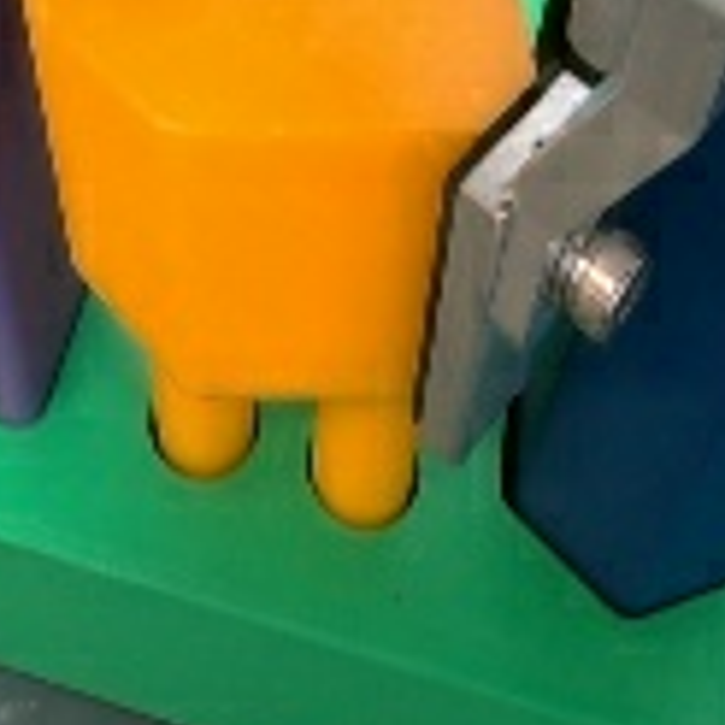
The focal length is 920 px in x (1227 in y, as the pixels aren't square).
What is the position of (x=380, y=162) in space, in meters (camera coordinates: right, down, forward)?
(0.002, -0.018, 0.115)

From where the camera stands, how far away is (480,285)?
0.116m

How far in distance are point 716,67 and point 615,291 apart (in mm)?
24

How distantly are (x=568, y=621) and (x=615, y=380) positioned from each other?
0.039m

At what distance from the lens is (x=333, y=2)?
12.5cm

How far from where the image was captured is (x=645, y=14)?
95 mm

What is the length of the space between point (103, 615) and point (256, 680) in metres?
0.031

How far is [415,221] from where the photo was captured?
12.2 cm

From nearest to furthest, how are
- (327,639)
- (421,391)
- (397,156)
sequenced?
(397,156) < (421,391) < (327,639)

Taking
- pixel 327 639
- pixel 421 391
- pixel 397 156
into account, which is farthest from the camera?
pixel 327 639

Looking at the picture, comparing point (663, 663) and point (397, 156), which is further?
point (663, 663)

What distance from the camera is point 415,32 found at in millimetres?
123

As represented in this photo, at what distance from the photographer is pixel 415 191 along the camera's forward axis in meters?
0.119

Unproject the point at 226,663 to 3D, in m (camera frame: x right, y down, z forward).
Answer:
(-0.026, 0.044, 0.174)

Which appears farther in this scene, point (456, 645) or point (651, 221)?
point (456, 645)

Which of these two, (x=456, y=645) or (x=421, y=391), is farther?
(x=456, y=645)

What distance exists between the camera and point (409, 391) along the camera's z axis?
0.143 meters

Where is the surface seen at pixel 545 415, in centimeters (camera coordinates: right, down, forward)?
(3.1, 0.7, 16.4)

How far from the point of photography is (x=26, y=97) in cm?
14.6

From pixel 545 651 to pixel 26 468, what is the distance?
0.098 m

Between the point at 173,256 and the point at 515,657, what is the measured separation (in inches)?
3.25

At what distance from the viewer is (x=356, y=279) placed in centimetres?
12.7

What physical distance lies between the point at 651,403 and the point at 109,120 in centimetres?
8.5
